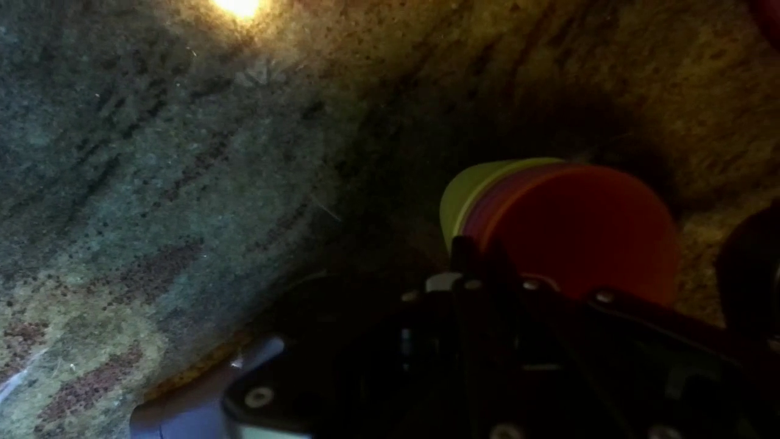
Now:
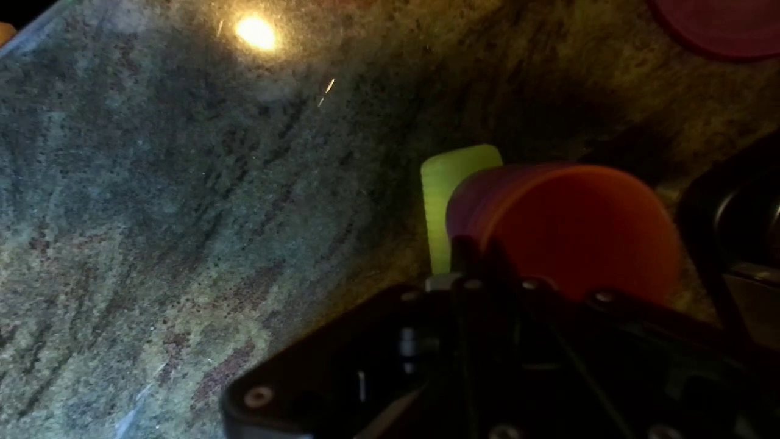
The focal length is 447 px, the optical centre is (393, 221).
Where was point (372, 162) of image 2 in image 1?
[347, 122]
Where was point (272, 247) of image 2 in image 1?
[186, 220]
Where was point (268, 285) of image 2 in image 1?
[173, 272]
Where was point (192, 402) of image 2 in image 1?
[39, 422]
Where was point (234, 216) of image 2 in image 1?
[136, 166]
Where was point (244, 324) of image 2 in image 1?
[131, 321]
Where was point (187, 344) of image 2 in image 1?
[42, 339]
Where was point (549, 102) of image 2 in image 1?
[595, 84]
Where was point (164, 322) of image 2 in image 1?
[10, 304]
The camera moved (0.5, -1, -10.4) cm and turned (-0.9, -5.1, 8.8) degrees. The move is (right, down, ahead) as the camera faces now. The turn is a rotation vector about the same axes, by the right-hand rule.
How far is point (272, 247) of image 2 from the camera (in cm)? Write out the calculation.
Match in image 1: (186, 220)
Lens distortion: small
With the camera's turn undone = (186, 220) rotated by (0.9, 5.1, -8.8) degrees = (234, 241)
Shift in x = 234 − 272 = -38 px
Pixels from centre = 234 − 393 = -159 px
Depth = (focal length × move right − pixels from centre × move ahead) ÷ shift = (447 × 0.5 − (-159) × (-10.4)) ÷ (-38) = (223.5 − 1653.6) ÷ (-38) = -1430.1 ÷ (-38) = 37.6 cm
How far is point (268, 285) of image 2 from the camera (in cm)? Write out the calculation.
Match in image 1: (173, 272)
Lens distortion: small
With the camera's turn undone = (173, 272) rotated by (0.9, 5.1, -8.8) degrees = (230, 292)
Shift in x = 230 − 268 = -38 px
Pixels from centre = 230 − 393 = -163 px
Depth = (focal length × move right − pixels from centre × move ahead) ÷ shift = (447 × 0.5 − (-163) × (-10.4)) ÷ (-38) = (223.5 − 1695.2) ÷ (-38) = -1471.7 ÷ (-38) = 38.7 cm
